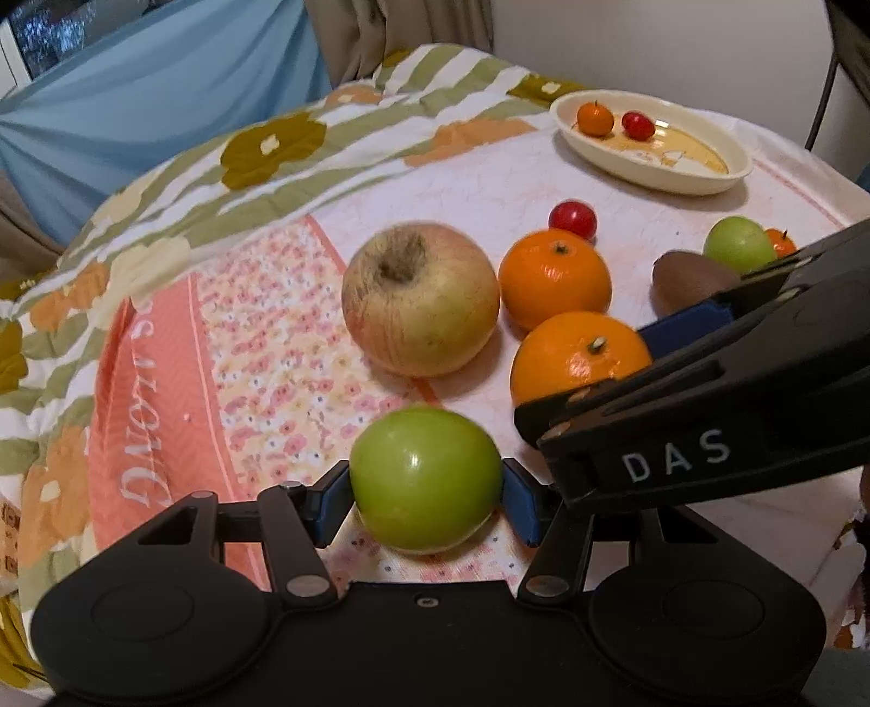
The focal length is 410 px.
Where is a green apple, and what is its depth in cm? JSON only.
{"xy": [426, 482], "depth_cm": 12.4}
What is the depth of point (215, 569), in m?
0.061
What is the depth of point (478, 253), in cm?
17.4
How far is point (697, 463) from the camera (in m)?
0.055
